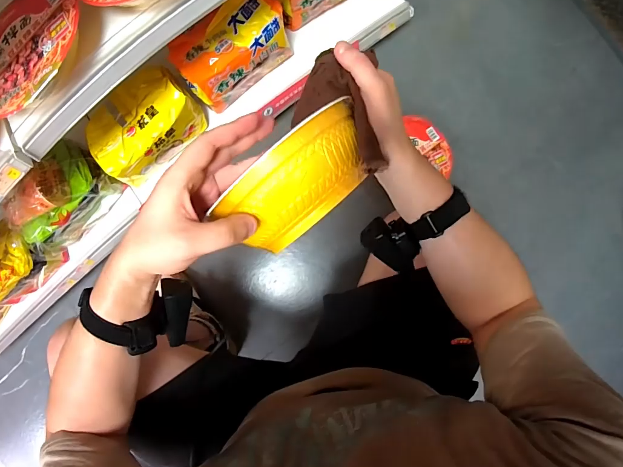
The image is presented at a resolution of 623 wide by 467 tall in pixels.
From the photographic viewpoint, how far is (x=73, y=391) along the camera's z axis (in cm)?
27.2

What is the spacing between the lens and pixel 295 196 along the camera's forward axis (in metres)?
0.282

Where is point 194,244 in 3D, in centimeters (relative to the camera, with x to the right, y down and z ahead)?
(-8.2, 0.9, 25.4)

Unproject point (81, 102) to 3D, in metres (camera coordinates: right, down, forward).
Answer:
(-0.285, -0.158, 0.378)

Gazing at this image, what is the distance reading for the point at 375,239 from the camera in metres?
0.379

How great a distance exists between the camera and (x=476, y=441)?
21.1cm

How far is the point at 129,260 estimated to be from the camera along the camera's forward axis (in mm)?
270

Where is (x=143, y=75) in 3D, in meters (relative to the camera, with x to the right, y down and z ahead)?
(-0.314, -0.295, 0.606)

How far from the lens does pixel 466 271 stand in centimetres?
35.4

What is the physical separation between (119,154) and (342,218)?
49.6cm

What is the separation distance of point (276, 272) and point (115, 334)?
0.579 meters

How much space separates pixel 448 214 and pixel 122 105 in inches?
22.68

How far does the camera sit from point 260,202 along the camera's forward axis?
0.285 m

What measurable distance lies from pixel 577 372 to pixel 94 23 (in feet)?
2.076

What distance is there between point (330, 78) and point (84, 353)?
0.334 meters

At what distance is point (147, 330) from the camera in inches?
11.93

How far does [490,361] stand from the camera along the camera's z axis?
0.318 metres

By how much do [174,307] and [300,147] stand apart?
198 mm

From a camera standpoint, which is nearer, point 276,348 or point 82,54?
point 82,54
